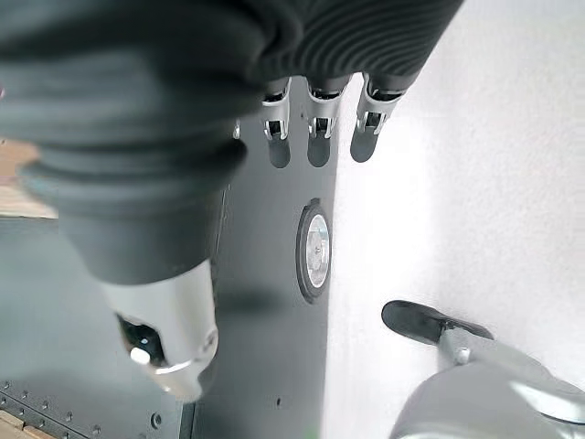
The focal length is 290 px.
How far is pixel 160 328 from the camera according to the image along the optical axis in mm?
79

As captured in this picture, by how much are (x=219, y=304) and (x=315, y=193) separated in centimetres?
32.4

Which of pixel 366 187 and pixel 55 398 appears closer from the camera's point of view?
pixel 55 398

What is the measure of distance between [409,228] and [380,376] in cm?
29.5

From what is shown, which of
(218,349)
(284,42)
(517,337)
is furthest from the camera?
(517,337)

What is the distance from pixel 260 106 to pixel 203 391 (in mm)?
96

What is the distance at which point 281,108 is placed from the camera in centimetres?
16.4

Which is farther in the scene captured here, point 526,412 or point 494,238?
point 494,238

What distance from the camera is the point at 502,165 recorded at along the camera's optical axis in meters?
0.53

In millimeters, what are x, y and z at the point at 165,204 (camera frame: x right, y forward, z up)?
(-23, 59, 6)

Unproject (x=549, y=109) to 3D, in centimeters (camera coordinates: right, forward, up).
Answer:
(48.5, 51.2, 22.2)

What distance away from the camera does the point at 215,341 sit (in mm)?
101

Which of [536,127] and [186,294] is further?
[536,127]

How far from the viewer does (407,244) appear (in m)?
0.58

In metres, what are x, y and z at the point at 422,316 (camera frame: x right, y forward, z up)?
(0.251, 0.505, -0.146)

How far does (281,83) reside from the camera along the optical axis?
0.433 feet

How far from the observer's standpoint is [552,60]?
51.8 centimetres

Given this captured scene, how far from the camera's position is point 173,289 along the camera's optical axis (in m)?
0.07

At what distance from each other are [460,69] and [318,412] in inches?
29.20

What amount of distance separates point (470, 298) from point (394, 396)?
0.23 meters

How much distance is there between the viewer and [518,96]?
1.753 feet

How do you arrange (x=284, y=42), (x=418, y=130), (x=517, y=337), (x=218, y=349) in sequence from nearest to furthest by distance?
(x=284, y=42)
(x=218, y=349)
(x=517, y=337)
(x=418, y=130)

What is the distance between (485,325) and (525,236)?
169 mm
